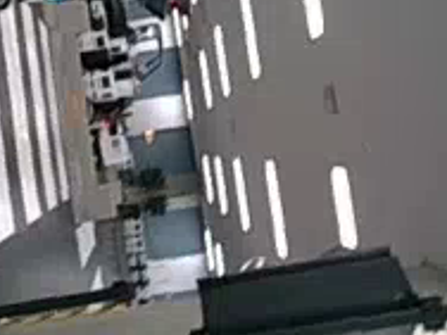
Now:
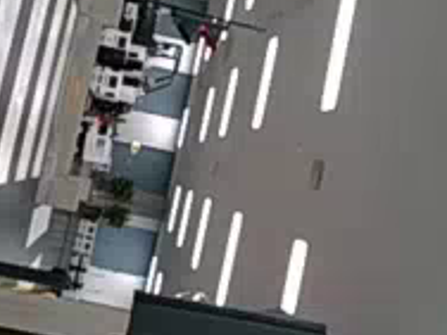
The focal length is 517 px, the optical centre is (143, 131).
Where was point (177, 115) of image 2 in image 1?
[177, 90]
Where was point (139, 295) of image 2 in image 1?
[201, 283]
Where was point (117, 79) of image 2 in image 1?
[109, 78]
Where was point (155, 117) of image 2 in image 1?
[158, 100]
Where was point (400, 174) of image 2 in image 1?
[410, 72]
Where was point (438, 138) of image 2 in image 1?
[434, 25]
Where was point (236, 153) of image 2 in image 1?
[247, 106]
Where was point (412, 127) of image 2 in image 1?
[405, 23]
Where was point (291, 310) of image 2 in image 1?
[352, 240]
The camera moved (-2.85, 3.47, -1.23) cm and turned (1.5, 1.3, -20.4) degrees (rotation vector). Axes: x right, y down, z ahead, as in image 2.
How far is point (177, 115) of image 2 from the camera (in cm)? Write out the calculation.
Match in image 1: (177, 90)
Lens distortion: small
Corrected for the turn = (177, 90) rotated by (-1.5, -1.3, 20.4) degrees = (175, 116)
Disparity in x = 175 - 177 = -2 px, too small to triangulate
Depth by eye ≈ 1293.2 cm
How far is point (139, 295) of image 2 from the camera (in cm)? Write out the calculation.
Match in image 1: (201, 283)
Lens distortion: small
Corrected for the turn = (201, 283) rotated by (-1.5, -1.3, 20.4) degrees = (130, 306)
Disparity in y = 306 - 295 = 11 px
Pixels from centre = 306 - 131 = 175 px
Depth = (focal length · move down - pixels from centre · move ahead) / disparity = (517 · 3.47 - 175 · (-1.23)) / 11 = (1793.99 - (-215.25)) / 11 = 2009.24 / 11 = 182.7 cm
